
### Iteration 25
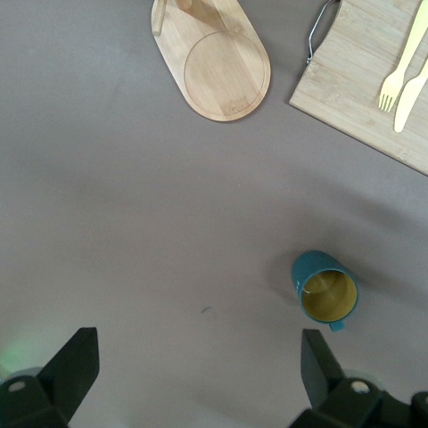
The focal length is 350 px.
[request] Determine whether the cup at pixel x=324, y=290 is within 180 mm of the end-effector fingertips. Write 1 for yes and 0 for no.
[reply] 0

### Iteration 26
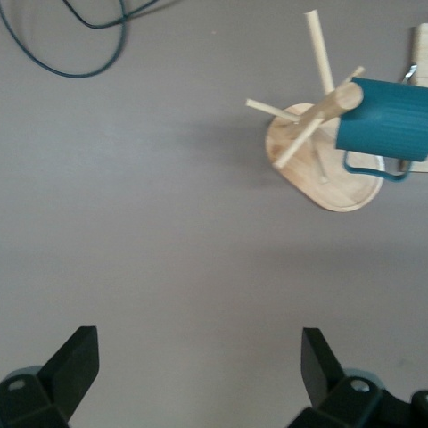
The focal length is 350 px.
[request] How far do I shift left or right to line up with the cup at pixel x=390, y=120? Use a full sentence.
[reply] Taken left-right from the claw, the cup at pixel x=390, y=120 is located 181 mm to the right.
